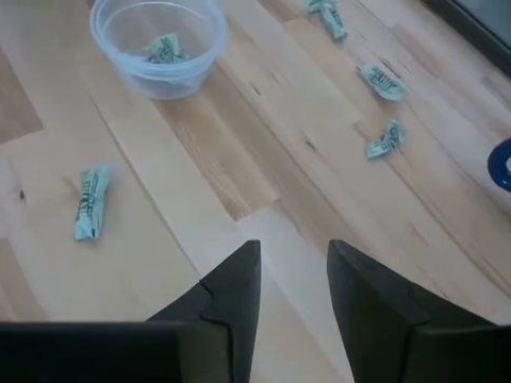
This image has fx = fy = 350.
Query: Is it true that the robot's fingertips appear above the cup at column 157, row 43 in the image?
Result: No
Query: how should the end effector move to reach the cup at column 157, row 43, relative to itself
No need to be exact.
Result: Left: 4 inches, up: 3 inches, forward: 9 inches
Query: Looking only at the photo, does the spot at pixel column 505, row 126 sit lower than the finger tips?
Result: No
